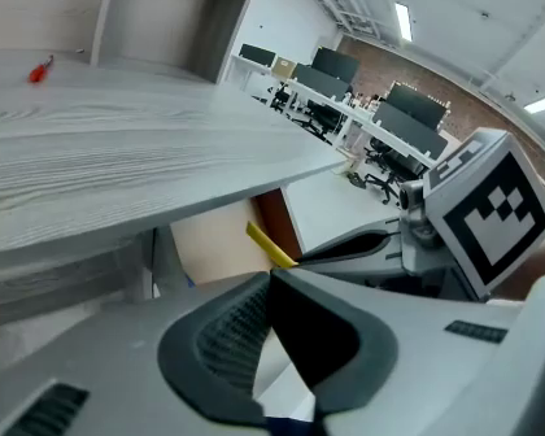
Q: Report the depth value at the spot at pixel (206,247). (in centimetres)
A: approx. 24.9 centimetres
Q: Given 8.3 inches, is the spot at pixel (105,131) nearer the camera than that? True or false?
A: true
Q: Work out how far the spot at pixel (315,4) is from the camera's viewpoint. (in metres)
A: approx. 2.509 metres
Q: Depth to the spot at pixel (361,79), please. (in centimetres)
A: approx. 371.1 centimetres
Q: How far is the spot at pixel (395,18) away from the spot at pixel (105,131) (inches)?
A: approx. 185.8 inches
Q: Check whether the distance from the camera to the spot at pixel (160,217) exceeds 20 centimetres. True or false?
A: false
